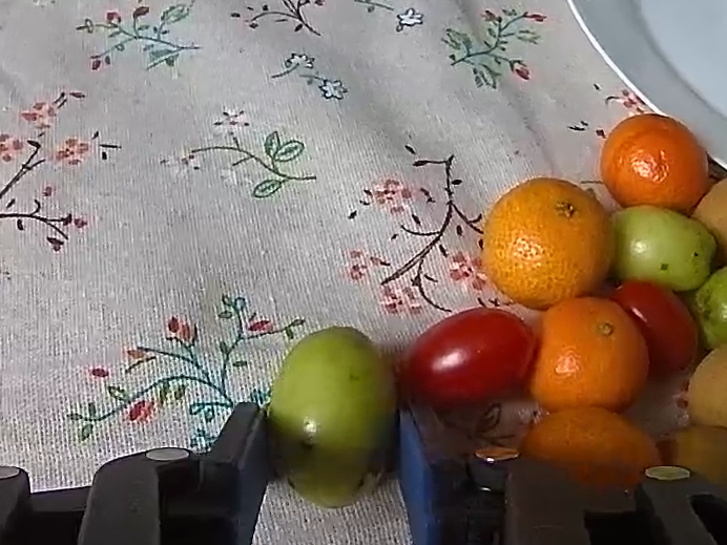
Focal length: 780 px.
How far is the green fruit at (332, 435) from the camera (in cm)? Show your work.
Real size: about 3.6 cm
Endpoints: (332, 327), (332, 508)
Size in pixels = 508 - 327 = 181 px
Distance = focal length * real size / size in pixels = 780 * 3.6 / 181 = 15.5 cm
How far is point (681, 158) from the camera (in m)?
0.206
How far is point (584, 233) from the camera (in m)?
0.182
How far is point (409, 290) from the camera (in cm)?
19.7
